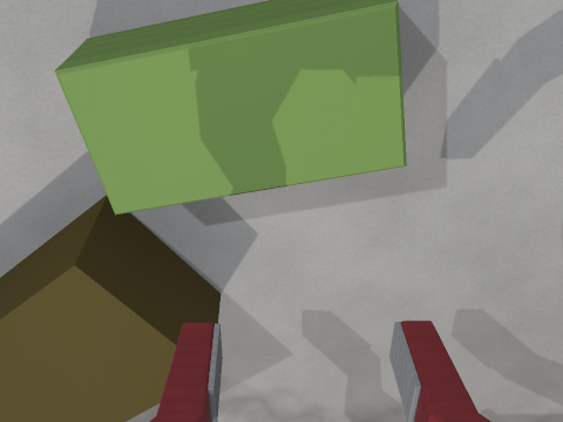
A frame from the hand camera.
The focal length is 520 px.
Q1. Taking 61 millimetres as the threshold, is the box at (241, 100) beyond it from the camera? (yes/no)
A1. yes

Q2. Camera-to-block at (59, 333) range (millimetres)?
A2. 137 millimetres

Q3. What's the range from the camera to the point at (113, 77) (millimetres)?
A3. 107 millimetres

